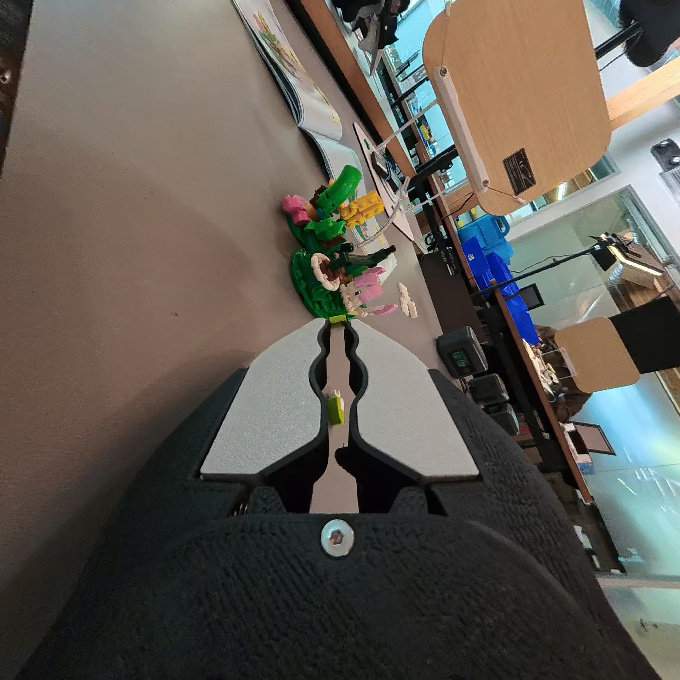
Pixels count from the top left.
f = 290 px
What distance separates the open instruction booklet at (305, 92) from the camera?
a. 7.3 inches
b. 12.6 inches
b.
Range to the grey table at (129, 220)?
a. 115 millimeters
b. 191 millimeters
a.
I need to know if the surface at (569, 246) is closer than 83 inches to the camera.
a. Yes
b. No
b.
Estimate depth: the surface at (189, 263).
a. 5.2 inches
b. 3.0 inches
a.
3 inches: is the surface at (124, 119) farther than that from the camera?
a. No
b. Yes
b.
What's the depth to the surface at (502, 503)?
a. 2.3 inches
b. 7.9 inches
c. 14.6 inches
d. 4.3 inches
a.
